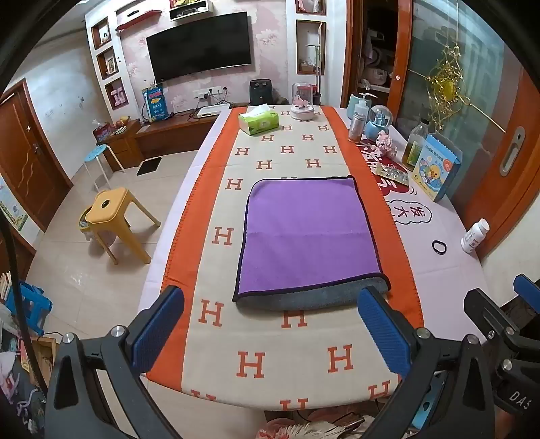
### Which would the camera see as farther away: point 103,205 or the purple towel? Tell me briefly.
Between point 103,205 and the purple towel, the one lying at greater depth is point 103,205.

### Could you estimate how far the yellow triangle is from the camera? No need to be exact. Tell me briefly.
I can't tell, because I don't see any yellow triangle.

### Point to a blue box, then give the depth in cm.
437,169, 45 cm

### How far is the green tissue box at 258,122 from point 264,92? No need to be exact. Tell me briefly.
The distance separating the green tissue box at 258,122 and point 264,92 is roughly 134 cm.

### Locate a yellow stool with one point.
113,216

